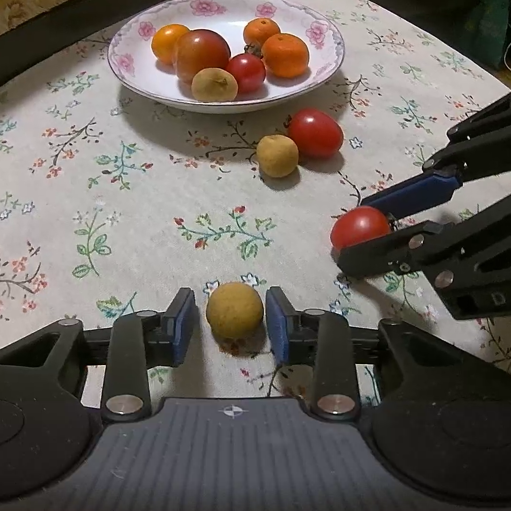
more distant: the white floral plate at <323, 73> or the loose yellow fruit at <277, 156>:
white floral plate
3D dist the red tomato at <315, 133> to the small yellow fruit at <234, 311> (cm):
12
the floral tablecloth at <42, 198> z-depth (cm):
21
